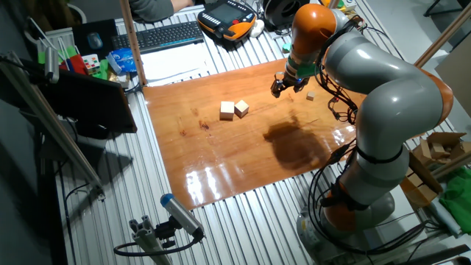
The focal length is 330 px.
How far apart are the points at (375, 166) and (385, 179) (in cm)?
5.2
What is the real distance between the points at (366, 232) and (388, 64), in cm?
48.3
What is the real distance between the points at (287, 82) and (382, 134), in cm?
56.9
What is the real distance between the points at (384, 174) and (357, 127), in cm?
15.0
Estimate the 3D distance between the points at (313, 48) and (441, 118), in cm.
42.2
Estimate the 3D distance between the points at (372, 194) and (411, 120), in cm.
26.2
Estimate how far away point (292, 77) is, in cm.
119.4
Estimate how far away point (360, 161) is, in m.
0.863
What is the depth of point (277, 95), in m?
1.306
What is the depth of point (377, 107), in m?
0.711
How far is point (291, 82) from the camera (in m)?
1.214
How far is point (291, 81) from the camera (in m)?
1.213
